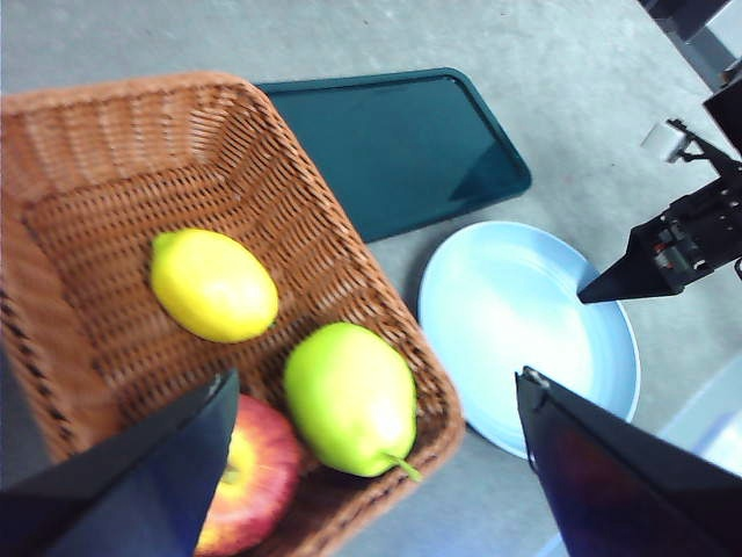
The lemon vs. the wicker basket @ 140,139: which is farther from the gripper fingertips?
the wicker basket
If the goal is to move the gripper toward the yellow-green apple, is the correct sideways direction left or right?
left
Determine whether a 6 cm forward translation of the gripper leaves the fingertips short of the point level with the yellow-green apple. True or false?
true
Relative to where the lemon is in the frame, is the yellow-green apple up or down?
down
